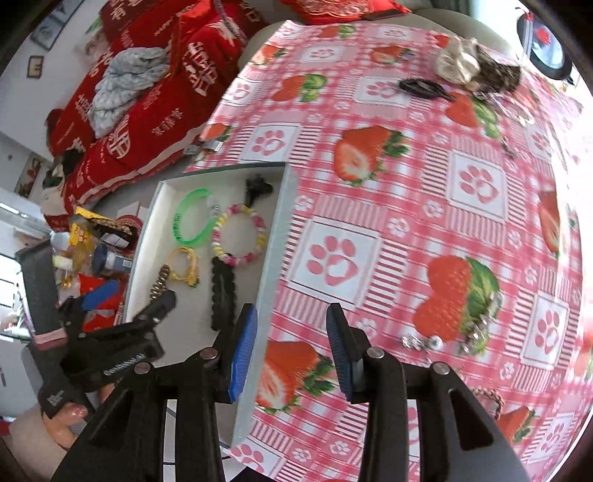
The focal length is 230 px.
> At what distance from the camera does the spot at pixel (260, 209) appear?
24.0 centimetres
> Give me the range from the camera to the spot at pixel (188, 129).
93.5 centimetres
> Camera distance of the spot at pixel (423, 99)?
21.0 centimetres
> The spot at pixel (354, 239) and the spot at pixel (318, 310): distance?
7.2 centimetres
> How far off is the spot at pixel (260, 209) from the spot at pixel (423, 99)?
25.9 centimetres
> what is distance between the spot at pixel (370, 149) and the spot at pixel (305, 342)
20.8 centimetres
